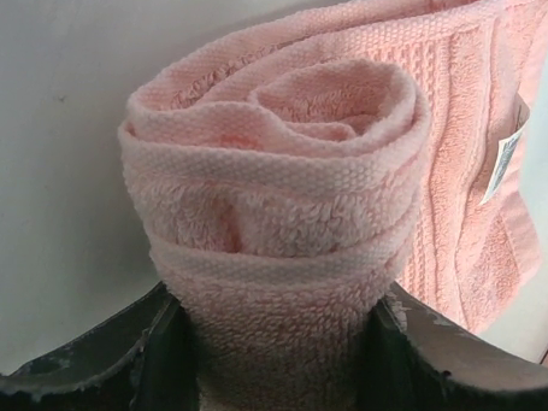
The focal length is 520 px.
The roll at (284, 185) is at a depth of 91 mm.
